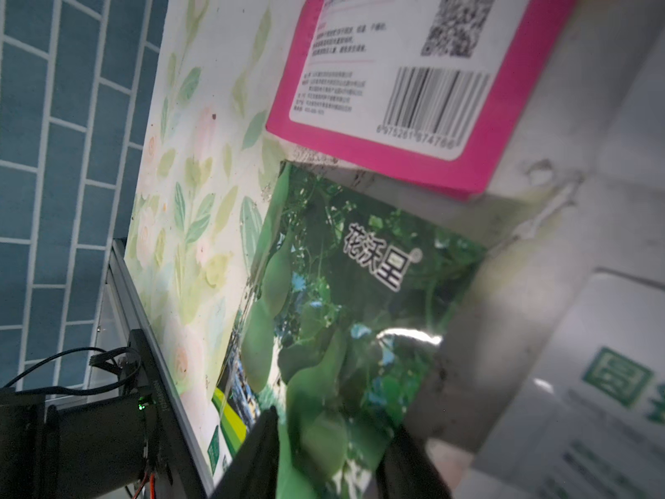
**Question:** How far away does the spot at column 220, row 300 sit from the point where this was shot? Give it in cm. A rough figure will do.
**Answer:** 18 centimetres

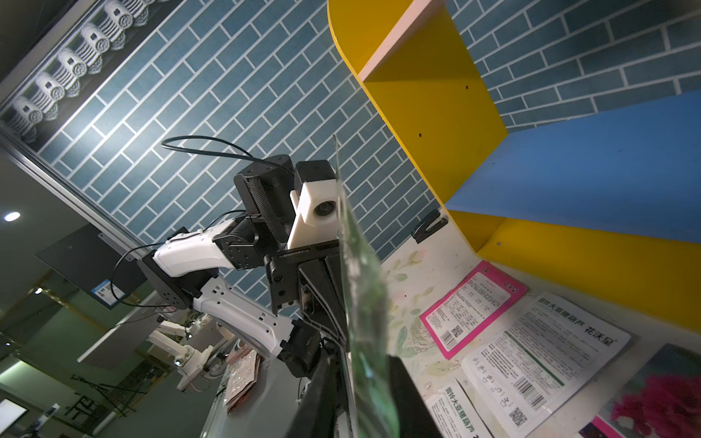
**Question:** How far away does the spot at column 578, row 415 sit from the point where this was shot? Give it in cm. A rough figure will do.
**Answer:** 27 centimetres

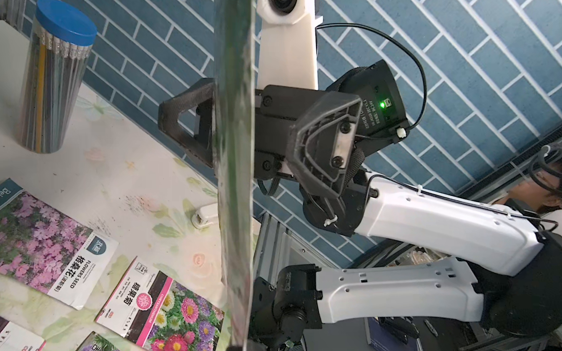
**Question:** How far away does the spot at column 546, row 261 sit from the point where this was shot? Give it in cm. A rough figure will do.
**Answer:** 32 centimetres

